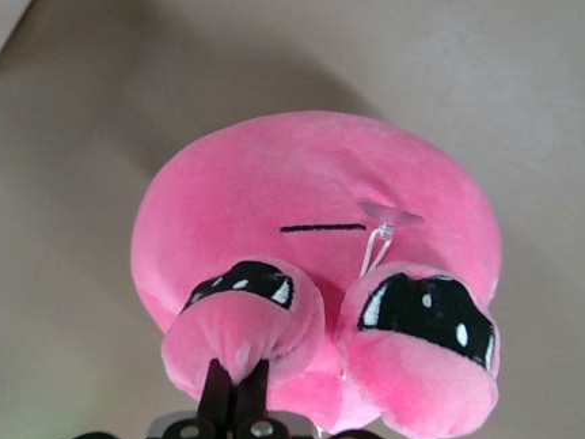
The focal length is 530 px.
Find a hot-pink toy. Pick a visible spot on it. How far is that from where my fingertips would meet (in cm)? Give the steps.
Where the fingertips would meet: pixel (238, 388), depth ≈ 16.4 cm
Hot-pink toy: pixel (314, 242), depth ≈ 23.6 cm
Forward = object depth - fingertip depth = 23.6 - 16.4 = 7.2 cm
Right of the fingertips ≈ 2.9 cm
Down from the fingertips ≈ -3.9 cm
Distance = √(forward² + right² + down²) = √(7.2² + 2.9² + (-3.9)²) = 8.7 cm
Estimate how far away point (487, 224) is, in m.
0.284
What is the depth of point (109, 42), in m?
0.473
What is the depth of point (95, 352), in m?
0.576
